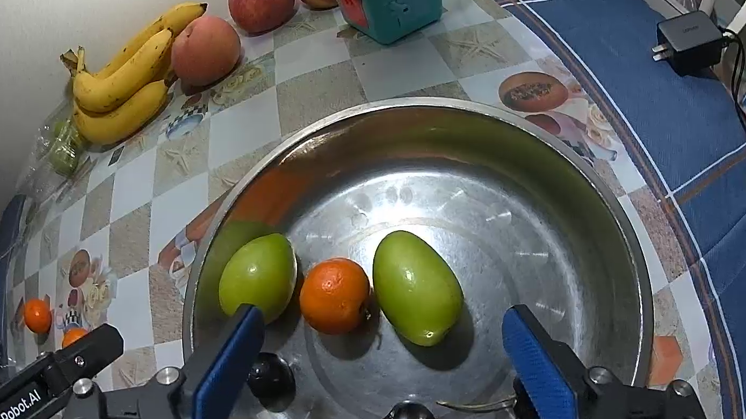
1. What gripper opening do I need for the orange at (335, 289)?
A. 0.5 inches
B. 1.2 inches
B
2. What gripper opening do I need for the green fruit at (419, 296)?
1.4 inches
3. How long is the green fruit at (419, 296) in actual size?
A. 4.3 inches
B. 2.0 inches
B
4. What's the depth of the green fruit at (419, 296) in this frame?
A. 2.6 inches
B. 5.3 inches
B
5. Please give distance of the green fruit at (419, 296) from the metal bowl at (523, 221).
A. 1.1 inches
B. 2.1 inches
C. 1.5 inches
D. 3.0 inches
D
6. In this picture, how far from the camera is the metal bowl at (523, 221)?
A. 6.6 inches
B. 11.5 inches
A
